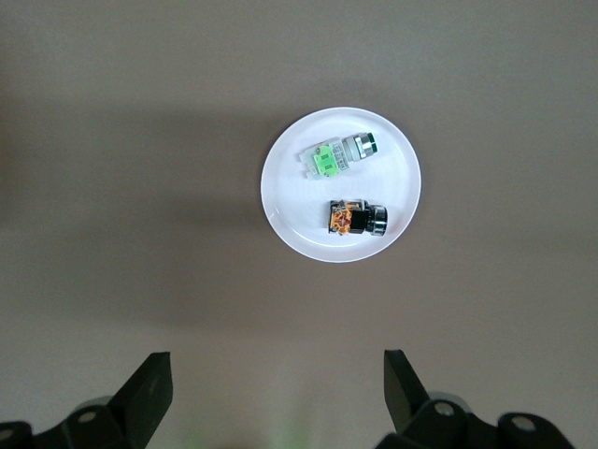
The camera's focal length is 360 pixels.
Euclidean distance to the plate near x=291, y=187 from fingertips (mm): 287
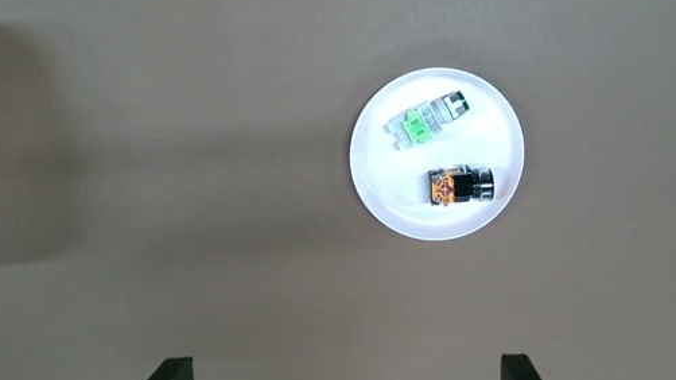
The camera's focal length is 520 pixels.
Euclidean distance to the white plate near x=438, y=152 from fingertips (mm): 414
